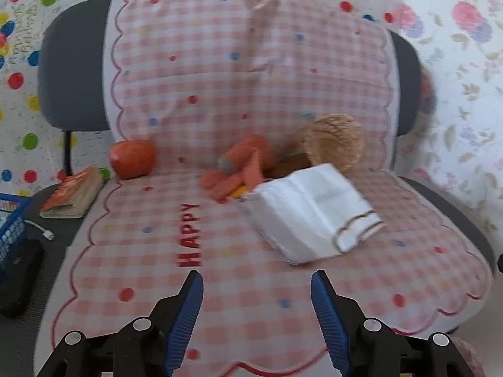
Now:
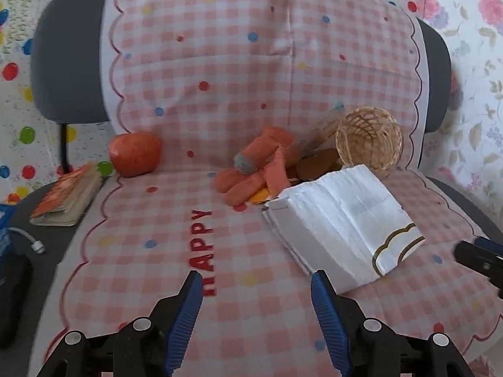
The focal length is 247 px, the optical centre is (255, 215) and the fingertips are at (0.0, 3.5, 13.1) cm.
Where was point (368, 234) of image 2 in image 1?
[330, 219]
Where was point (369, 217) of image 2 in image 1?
[332, 205]
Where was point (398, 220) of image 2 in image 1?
[359, 208]
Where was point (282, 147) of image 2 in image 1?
[259, 151]
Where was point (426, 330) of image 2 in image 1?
[385, 301]
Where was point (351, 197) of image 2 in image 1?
[316, 189]
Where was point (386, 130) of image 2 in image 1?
[350, 133]
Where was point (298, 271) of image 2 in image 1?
[268, 247]
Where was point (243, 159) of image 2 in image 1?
[225, 161]
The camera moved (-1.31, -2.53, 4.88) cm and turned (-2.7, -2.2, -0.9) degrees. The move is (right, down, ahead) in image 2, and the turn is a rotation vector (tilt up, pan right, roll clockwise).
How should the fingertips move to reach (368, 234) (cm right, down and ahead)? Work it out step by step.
Same point in image 1: (330, 219)
Lens distortion: too large to triangulate
Estimated depth ~ 21.8 cm
Right of the camera ~ 10.8 cm
Down from the camera ~ 1.8 cm
From the fingertips = (right, down, depth) - fingertips = (10.8, 1.8, 21.8) - (0.0, 3.5, 13.1) = (10.8, -1.7, 8.7) cm
Between the fingers? no
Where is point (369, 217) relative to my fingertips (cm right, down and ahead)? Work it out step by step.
Same point in image 1: (332, 205)
Lens distortion: too large to triangulate
Estimated depth ~ 22.8 cm
Right of the camera ~ 11.4 cm
Down from the camera ~ 0.2 cm
From the fingertips = (right, down, depth) - fingertips = (11.4, 0.2, 22.8) - (0.0, 3.5, 13.1) = (11.4, -3.3, 9.7) cm
Between the fingers? no
